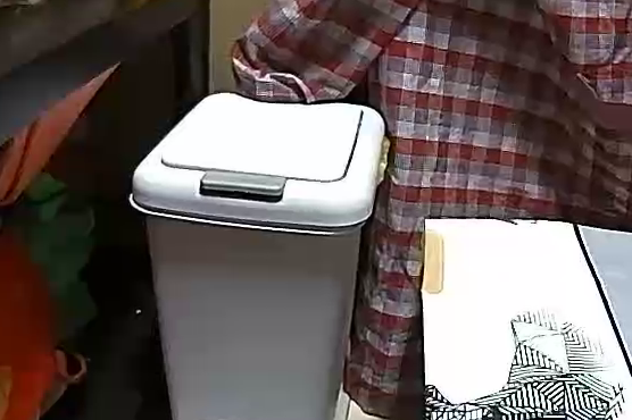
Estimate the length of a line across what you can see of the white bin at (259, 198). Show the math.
Real span ≈ 17.2 cm
Opposite edges: (151, 257), (353, 295)
Apparent span = √((353 − 151)² + (295 − 257)²) = 206 px
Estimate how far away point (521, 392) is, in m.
0.391
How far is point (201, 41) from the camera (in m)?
0.708
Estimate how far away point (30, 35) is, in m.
0.425
